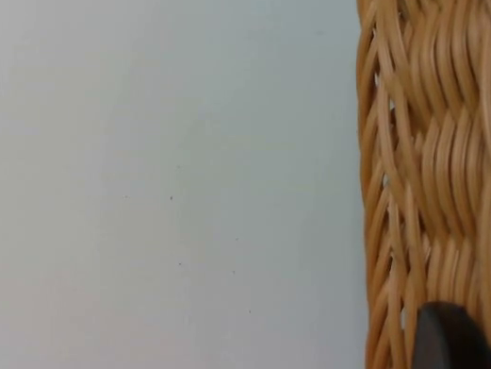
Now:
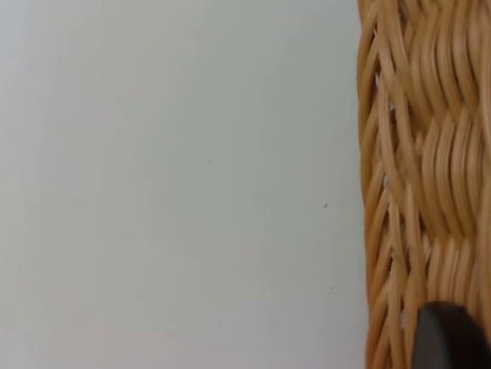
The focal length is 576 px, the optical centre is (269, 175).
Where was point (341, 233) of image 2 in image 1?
[184, 223]
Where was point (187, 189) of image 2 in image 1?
[43, 192]
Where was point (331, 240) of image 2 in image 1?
[175, 228]
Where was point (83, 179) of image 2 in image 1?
out of view
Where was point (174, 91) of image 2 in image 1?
[29, 113]
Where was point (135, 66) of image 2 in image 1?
out of view
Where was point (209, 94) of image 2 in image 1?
[61, 115]
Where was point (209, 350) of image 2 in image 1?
[68, 323]
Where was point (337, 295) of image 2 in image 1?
[183, 273]
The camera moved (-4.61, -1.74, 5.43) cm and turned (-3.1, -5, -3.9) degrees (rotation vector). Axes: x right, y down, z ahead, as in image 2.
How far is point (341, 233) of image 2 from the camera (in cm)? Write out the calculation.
In image 1: (184, 223)
Lens distortion: small
With the camera's turn undone = (184, 223) rotated by (3.1, 5, 3.9) degrees = (233, 187)
Shift in x = 233 - 341 = -108 px
Pixels from centre = 233 - 269 = -36 px
Depth = (focal length × move right - pixels from centre × move ahead) / shift = (576 × (-4.61) - (-36) × 5.43) / (-108) = (-2655.36 - (-195.48)) / (-108) = -2459.88 / (-108) = 22.8 cm
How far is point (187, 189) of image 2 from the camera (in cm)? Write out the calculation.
In image 1: (43, 192)
Lens distortion: small
With the camera's turn undone = (43, 192) rotated by (3.1, 5, 3.9) degrees = (100, 148)
Shift in x = 100 - 187 = -87 px
Pixels from centre = 100 - 269 = -169 px
Depth = (focal length × move right - pixels from centre × move ahead) / shift = (576 × (-4.61) - (-169) × 5.43) / (-87) = (-2655.36 - (-917.67)) / (-87) = -1737.69 / (-87) = 20.0 cm
